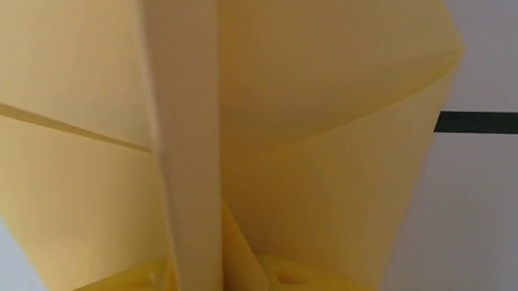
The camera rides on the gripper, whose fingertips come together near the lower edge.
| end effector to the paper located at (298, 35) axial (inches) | 0.6 |
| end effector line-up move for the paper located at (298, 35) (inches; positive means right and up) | +0.6, +1.8 |
